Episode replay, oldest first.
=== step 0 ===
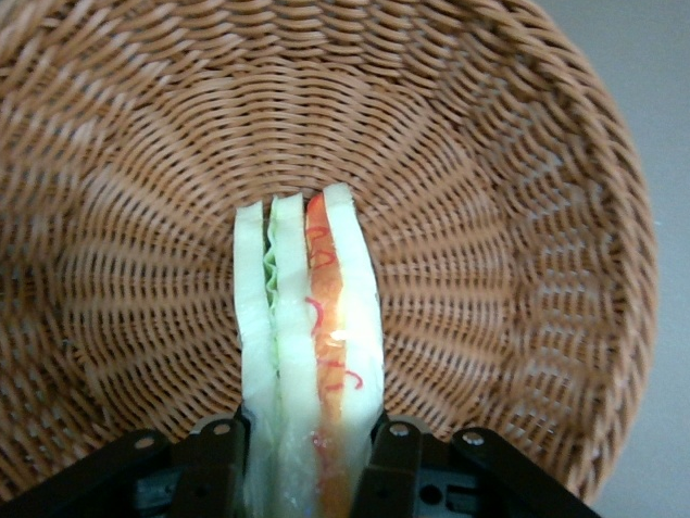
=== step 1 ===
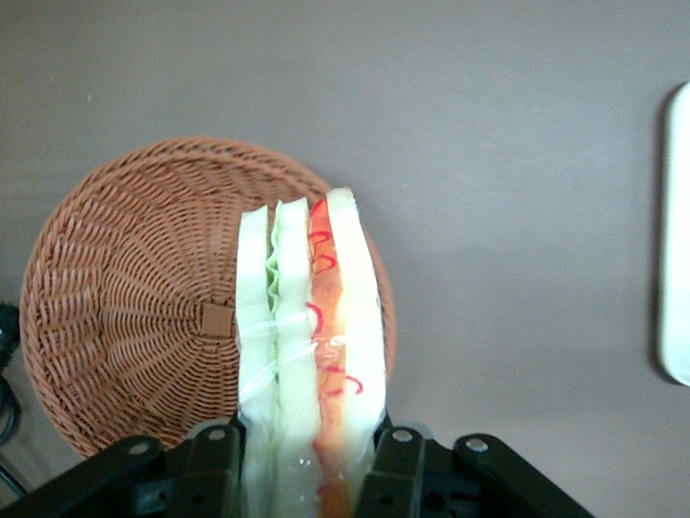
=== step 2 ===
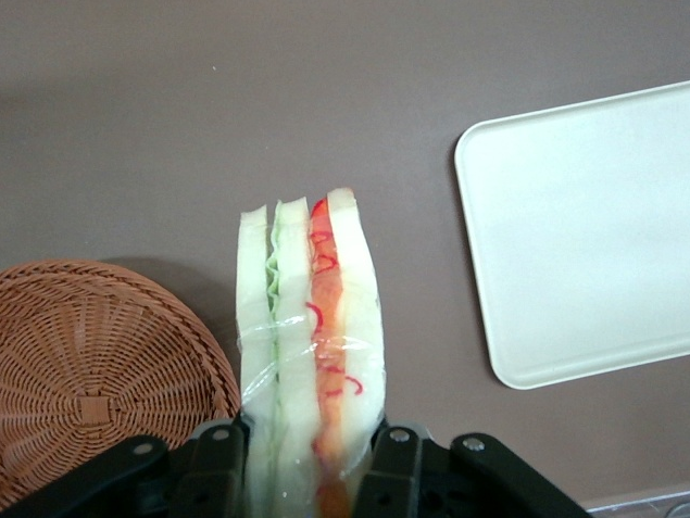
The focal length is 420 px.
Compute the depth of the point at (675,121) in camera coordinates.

16.1 inches

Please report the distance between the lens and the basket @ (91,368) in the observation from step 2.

15.5 inches

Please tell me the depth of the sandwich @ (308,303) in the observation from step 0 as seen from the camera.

5.1 inches

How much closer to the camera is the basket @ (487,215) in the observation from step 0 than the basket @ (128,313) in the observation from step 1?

6.4 inches

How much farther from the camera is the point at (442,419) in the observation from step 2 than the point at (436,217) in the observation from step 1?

2.3 inches

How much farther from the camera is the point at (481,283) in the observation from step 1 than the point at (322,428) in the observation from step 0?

10.1 inches

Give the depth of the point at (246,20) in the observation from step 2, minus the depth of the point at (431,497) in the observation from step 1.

11.6 inches

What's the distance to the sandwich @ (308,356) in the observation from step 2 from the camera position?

4.9 inches

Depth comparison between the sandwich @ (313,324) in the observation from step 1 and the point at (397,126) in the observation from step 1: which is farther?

the point at (397,126) in the observation from step 1

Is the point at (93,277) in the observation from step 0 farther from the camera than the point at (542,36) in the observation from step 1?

no

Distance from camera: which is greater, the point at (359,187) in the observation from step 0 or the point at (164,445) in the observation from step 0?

the point at (359,187) in the observation from step 0

